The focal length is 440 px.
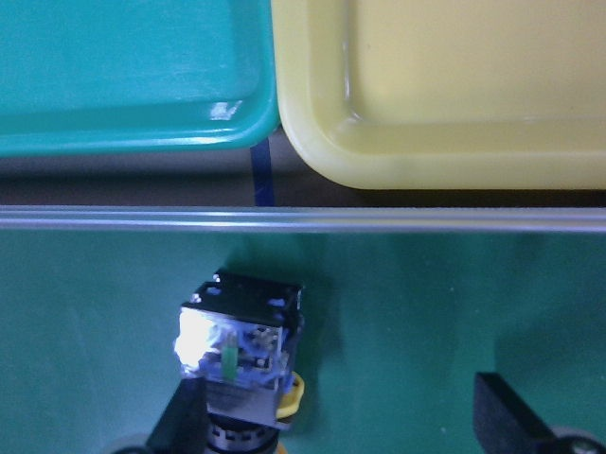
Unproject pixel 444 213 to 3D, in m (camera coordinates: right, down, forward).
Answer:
(0.047, -0.005, 0.148)

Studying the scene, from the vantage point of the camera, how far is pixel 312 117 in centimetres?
17.6

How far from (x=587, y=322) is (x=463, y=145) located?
96 mm

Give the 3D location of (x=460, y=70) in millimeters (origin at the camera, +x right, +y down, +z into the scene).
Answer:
(65, -65, 184)

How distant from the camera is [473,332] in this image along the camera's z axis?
19.9 cm

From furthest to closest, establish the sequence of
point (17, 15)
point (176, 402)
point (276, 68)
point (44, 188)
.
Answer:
point (44, 188) > point (17, 15) > point (276, 68) > point (176, 402)

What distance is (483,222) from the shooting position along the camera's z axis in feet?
0.46

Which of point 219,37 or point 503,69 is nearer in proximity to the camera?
point 503,69

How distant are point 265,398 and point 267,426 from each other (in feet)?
0.05

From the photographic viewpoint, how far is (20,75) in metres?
0.23

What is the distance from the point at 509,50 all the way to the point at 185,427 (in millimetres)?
180

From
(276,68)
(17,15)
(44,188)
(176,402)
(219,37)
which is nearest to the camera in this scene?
(176,402)

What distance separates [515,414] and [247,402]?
104mm

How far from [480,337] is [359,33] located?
5.69 inches

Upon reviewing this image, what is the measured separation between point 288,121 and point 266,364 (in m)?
0.10

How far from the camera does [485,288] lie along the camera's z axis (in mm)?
194

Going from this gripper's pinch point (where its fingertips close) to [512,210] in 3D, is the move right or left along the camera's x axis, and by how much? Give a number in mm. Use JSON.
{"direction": "right", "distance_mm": 57}

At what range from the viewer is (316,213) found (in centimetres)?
16.0

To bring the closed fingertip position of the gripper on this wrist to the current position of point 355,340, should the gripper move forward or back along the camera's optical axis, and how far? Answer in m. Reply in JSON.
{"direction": "forward", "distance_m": 0.049}

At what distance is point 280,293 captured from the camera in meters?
0.20

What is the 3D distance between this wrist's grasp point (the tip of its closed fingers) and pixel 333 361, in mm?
54

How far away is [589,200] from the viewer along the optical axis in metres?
0.17

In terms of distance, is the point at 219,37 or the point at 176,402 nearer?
the point at 176,402

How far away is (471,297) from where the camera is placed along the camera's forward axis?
0.20m

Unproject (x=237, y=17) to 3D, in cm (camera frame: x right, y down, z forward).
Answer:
(-3.1, -9.5, 19.8)

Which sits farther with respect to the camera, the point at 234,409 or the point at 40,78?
the point at 40,78

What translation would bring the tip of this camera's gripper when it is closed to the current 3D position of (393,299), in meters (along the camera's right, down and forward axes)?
(0.029, -0.025, 0.041)
